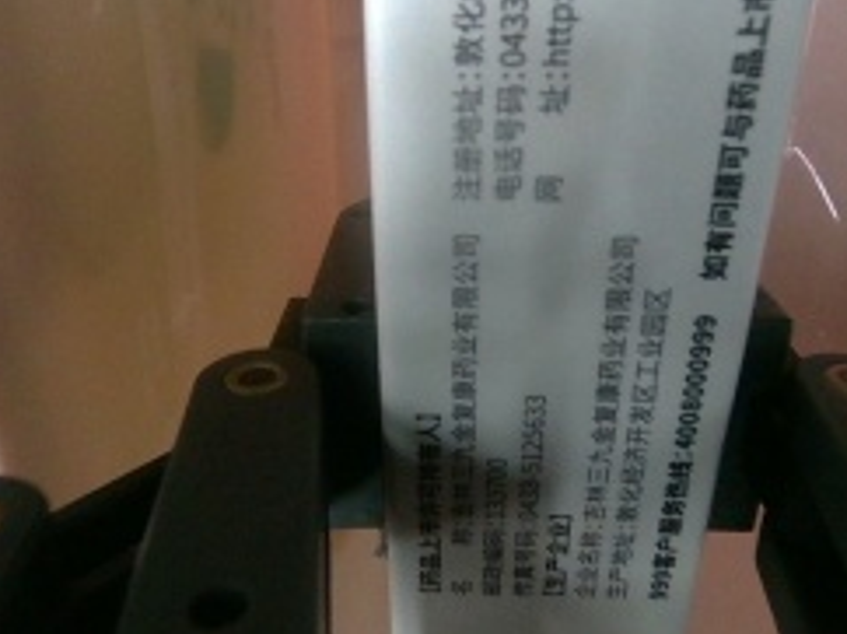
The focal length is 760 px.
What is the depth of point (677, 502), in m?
0.078
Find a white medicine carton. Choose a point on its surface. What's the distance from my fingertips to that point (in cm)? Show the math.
Where the fingertips would meet: at (496, 268), depth ≈ 11.2 cm
White medicine carton: at (589, 120), depth ≈ 6.1 cm
Ahead = object depth - fingertip depth = 6.1 - 11.2 = -5.1 cm
Right of the fingertips ≈ 0.3 cm
Down from the fingertips ≈ -1.5 cm
Distance = √(ahead² + right² + down²) = √((-5.1)² + 0.3² + (-1.5)²) = 5.3 cm
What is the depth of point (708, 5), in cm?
5.7
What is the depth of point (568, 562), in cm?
8.2
